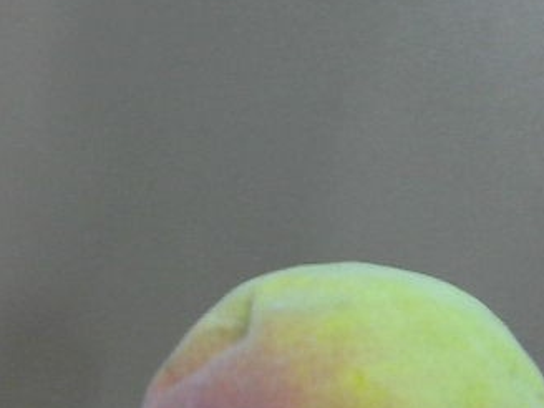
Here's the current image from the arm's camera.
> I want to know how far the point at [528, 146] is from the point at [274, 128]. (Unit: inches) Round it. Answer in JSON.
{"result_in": 4}
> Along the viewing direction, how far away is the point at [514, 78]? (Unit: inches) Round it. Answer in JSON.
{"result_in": 13}
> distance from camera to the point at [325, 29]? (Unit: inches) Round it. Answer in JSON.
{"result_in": 13}
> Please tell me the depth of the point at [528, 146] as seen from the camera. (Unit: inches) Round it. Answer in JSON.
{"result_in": 13}
